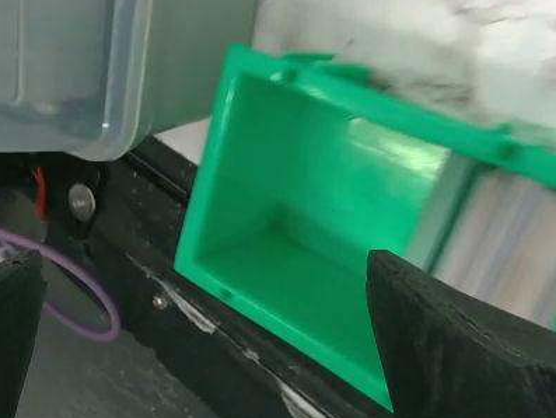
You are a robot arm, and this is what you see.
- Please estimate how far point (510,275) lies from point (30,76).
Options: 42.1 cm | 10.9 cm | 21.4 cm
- 21.4 cm
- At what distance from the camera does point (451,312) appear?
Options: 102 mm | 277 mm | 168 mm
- 102 mm
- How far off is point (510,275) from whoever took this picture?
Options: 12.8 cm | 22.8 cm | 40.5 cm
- 22.8 cm
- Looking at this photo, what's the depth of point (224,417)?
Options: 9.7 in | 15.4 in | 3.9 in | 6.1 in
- 15.4 in
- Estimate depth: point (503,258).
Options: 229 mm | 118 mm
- 229 mm
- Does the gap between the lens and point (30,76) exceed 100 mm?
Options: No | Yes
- Yes
